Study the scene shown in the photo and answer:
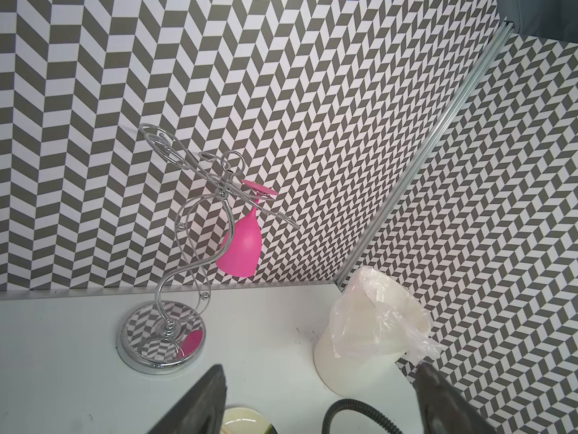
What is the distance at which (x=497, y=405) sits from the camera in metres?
0.56

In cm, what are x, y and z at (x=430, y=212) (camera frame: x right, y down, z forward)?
(46.0, -1.2, 75.3)

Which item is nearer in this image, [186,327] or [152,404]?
[152,404]

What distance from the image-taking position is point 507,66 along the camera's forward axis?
0.65 meters

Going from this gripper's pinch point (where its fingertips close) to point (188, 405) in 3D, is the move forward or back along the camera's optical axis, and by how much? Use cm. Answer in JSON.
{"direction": "back", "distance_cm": 2.3}

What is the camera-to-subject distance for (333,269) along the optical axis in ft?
3.02

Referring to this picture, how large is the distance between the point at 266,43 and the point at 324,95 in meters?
0.15

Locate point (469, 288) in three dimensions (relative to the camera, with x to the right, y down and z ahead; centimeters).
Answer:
(51.9, 19.1, 64.5)

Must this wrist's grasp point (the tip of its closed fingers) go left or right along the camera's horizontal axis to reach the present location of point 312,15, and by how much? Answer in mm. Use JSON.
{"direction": "right", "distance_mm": 35}

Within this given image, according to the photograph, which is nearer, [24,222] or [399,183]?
[24,222]

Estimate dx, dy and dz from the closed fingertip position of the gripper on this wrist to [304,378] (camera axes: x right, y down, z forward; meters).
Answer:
(0.029, 0.301, 0.456)

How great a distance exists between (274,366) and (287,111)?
1.716 ft

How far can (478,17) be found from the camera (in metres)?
0.60

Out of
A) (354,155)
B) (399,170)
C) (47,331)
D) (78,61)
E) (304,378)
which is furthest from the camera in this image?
(399,170)

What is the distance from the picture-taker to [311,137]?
0.57m

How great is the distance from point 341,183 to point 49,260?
25.02 inches

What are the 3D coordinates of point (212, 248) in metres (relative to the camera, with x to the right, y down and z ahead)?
(-0.181, 0.076, 0.602)

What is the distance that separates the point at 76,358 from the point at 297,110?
0.56 metres

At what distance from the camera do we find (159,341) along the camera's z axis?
0.47 meters

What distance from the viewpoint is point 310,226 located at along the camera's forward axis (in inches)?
28.63

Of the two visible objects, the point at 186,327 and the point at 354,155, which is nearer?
the point at 186,327

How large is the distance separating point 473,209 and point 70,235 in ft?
3.06

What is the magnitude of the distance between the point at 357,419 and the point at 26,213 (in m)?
0.71

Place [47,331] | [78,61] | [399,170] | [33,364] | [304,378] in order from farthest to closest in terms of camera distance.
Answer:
[399,170] > [304,378] > [47,331] > [33,364] > [78,61]

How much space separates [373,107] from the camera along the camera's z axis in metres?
0.60

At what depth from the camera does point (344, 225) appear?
807 millimetres

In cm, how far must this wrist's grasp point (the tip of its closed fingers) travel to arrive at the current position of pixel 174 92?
43.6
